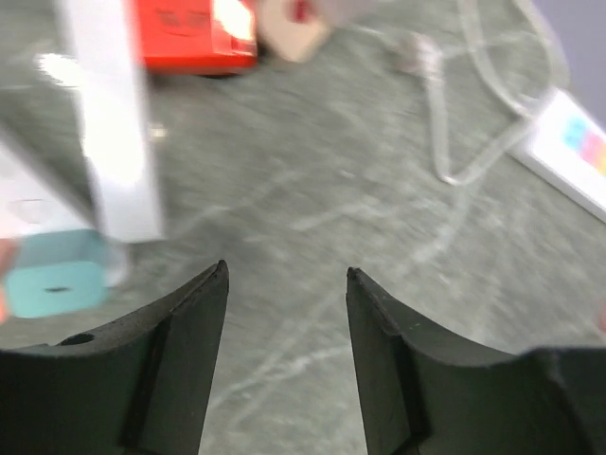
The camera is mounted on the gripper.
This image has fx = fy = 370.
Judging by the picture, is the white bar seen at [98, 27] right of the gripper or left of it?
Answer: Left.
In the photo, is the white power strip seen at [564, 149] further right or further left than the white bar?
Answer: Right.
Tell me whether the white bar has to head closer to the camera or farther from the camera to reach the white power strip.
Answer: Farther.
